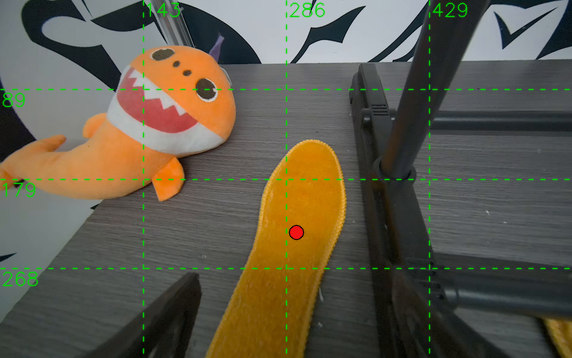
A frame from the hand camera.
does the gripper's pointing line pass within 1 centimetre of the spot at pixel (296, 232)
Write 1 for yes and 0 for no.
0
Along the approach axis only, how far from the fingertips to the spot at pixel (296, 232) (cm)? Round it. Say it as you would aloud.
seven centimetres
